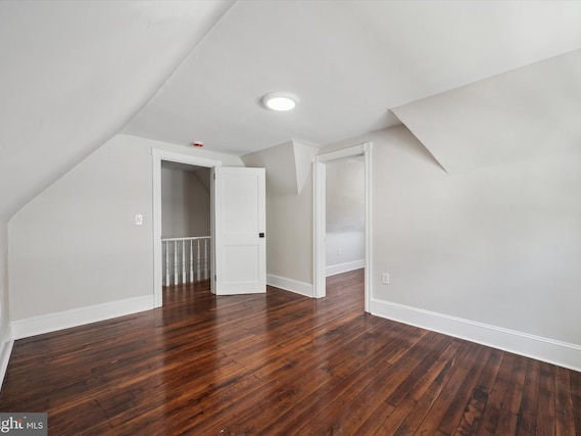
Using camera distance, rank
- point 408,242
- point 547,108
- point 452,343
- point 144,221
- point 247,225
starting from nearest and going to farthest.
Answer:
1. point 547,108
2. point 452,343
3. point 408,242
4. point 144,221
5. point 247,225

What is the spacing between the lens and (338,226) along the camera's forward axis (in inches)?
212

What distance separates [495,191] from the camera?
231 cm

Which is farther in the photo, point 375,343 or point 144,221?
point 144,221

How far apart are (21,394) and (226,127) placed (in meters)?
2.71

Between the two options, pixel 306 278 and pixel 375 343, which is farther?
pixel 306 278

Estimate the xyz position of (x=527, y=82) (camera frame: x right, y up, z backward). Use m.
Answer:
(1.69, 0.97, -1.77)

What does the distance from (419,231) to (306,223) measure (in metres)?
1.66

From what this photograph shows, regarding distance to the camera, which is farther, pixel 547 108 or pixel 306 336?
pixel 306 336

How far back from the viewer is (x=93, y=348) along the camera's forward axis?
8.16ft

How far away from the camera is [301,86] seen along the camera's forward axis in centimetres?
204

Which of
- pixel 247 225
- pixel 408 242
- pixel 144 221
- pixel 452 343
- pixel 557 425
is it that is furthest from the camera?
pixel 247 225

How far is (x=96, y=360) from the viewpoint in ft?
7.46

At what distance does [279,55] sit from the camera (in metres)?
1.66

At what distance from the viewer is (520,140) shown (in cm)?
207

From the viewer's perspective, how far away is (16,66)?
64 cm

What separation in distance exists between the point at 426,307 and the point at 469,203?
118cm

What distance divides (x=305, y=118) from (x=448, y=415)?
8.74 feet

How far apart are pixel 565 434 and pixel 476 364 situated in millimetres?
670

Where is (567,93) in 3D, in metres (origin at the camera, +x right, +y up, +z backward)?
(1.93, 0.87, -1.71)

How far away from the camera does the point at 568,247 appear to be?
1.98 meters

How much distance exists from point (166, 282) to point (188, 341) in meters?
2.51

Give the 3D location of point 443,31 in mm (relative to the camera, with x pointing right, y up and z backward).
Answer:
(857, 1041, -1405)
